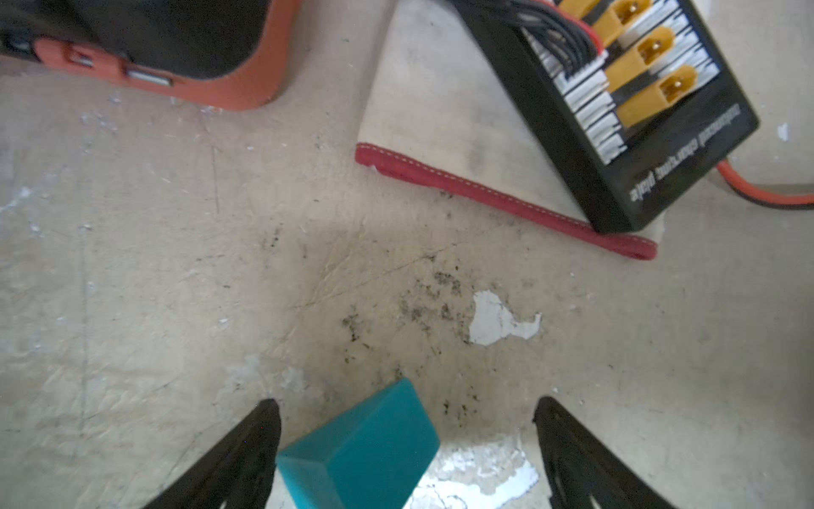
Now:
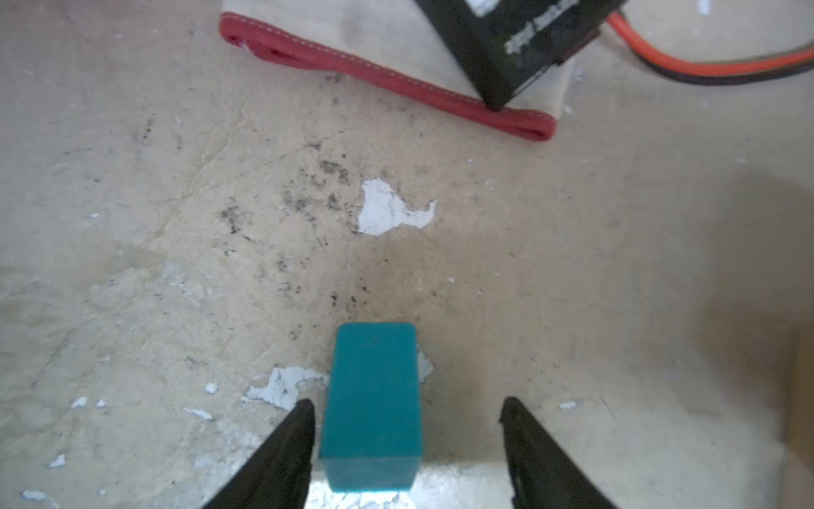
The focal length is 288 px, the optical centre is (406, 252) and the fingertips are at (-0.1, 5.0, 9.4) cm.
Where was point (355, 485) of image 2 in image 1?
out of view
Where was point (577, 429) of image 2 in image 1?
out of view
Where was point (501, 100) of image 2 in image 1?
[612, 228]
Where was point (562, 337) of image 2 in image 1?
[657, 447]
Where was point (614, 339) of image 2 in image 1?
[706, 450]
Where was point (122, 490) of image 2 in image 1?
out of view
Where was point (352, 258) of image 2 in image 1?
[463, 368]
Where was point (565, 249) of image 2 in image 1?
[660, 362]
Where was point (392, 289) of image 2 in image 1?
[500, 399]
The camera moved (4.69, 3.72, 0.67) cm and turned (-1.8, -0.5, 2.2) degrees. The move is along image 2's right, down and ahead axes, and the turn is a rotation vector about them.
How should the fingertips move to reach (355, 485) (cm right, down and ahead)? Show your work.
Same point in image 1: out of view, so can't triangulate
Depth by eye ≈ 8.8 cm
Right of the camera ≈ -1.6 cm
Down from the camera ≈ 6.7 cm
From the fingertips = (right, down, depth) − fingertips = (-1.6, 6.7, 8.8) − (-0.1, 5.0, 9.4) = (-1.5, 1.7, -0.6) cm
If I closed now, would that point be between the fingertips? maybe
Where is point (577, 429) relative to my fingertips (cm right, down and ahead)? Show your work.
Same point in image 1: out of view, so can't triangulate
Depth by eye ≈ 11.3 cm
Right of the camera ≈ 6.7 cm
Down from the camera ≈ 6.5 cm
From the fingertips = (right, down, depth) − fingertips = (6.7, 6.5, 11.3) − (-0.1, 5.0, 9.4) = (6.8, 1.5, 1.9) cm
If I closed now, would that point be between the fingertips? no
